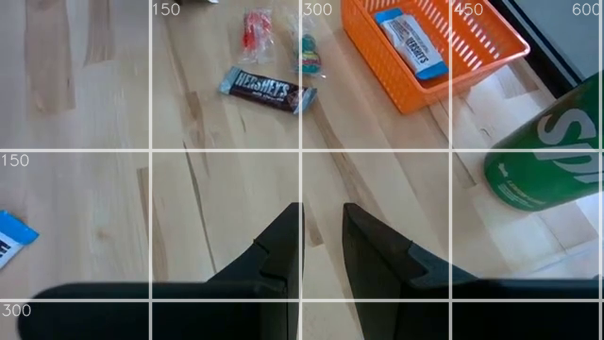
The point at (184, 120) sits 11.1 inches from the camera.
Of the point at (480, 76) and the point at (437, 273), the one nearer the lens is the point at (437, 273).
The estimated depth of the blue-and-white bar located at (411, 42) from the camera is 12.1 inches.
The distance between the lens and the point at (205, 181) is 10.3 inches.
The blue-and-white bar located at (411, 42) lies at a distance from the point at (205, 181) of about 9.4 inches.
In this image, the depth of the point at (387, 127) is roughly 11.3 inches.
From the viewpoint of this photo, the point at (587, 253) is 9.7 inches away.
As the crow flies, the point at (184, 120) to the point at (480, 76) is 10.5 inches.
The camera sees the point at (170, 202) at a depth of 10.0 inches.
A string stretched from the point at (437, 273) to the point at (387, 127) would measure 9.4 inches.
